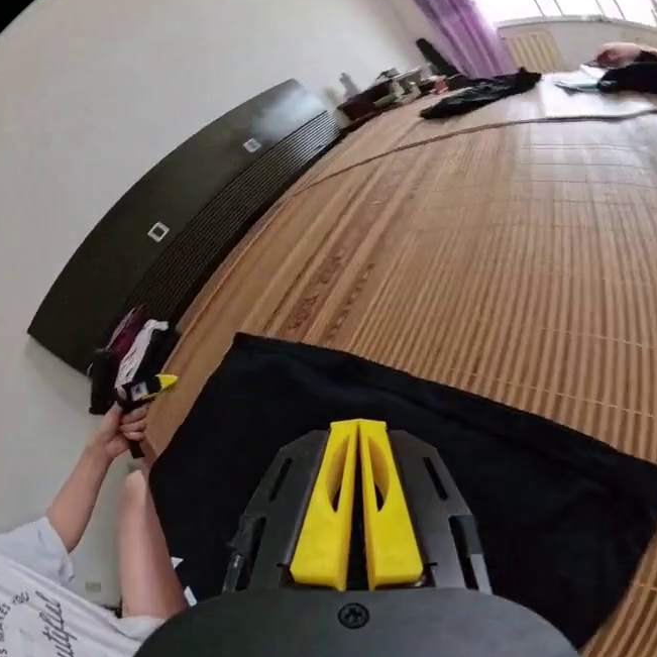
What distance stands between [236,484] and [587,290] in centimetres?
71.4

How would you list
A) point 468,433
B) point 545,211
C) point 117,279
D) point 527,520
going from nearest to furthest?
point 527,520 < point 468,433 < point 545,211 < point 117,279

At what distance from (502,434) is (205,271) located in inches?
84.74

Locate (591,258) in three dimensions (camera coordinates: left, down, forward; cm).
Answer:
(-41.5, -14.0, 33.9)

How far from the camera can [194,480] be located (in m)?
0.603

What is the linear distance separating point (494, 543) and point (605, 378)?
23.9 cm

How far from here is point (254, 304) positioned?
3.292 ft

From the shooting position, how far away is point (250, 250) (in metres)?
1.563

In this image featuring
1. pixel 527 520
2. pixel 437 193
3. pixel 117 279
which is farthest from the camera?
pixel 117 279

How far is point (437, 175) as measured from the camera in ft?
2.698

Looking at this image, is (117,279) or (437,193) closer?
(437,193)

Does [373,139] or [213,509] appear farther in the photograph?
[373,139]

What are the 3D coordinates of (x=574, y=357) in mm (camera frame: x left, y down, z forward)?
(-313, 21, 281)

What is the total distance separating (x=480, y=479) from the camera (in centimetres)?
26.7

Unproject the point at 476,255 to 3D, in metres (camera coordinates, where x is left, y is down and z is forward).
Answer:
(-0.278, -0.150, 0.502)

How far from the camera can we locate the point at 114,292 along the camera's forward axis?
1.647 meters

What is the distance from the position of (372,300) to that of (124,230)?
196.3 cm

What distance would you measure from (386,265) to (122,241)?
75.36 inches

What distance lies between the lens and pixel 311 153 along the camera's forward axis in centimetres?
261.1

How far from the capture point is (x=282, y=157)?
2417 mm

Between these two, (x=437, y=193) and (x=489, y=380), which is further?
(x=437, y=193)

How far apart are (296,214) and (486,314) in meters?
1.242

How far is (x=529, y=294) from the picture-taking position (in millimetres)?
383
